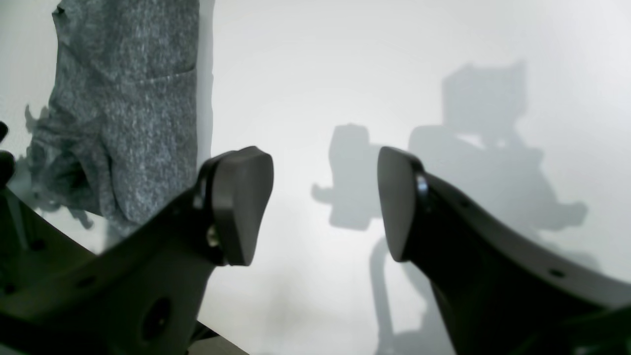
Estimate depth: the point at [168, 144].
Its depth is about 234 mm.
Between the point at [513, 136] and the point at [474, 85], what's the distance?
About 44 mm, straight-line.
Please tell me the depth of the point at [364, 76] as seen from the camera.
Looks like 212 mm.
